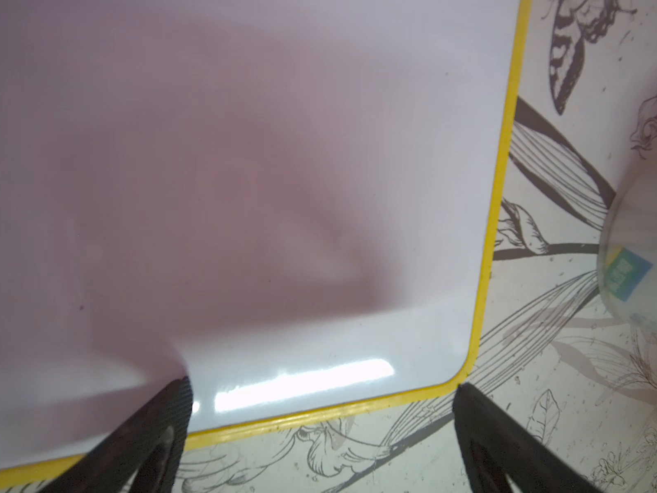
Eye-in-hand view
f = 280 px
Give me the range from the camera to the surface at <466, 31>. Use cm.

approx. 11.0 cm

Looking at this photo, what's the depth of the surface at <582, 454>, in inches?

approx. 8.0 in

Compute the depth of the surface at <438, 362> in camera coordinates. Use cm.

approx. 13.9 cm

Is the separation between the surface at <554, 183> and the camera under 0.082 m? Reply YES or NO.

NO

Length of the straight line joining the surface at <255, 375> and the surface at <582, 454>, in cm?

approx. 24.7 cm

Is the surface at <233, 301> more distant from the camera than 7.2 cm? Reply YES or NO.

YES

